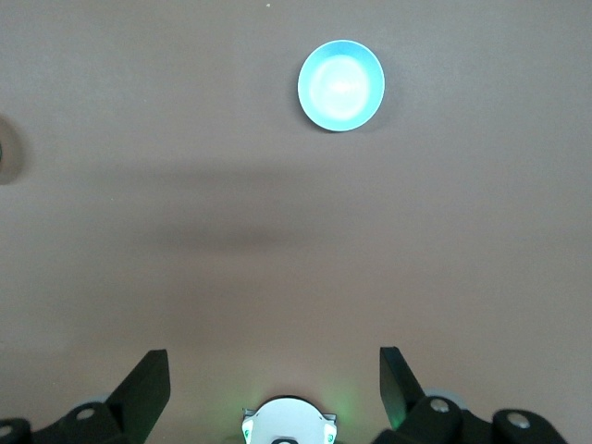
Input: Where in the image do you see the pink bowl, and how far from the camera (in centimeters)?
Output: can't see any pink bowl
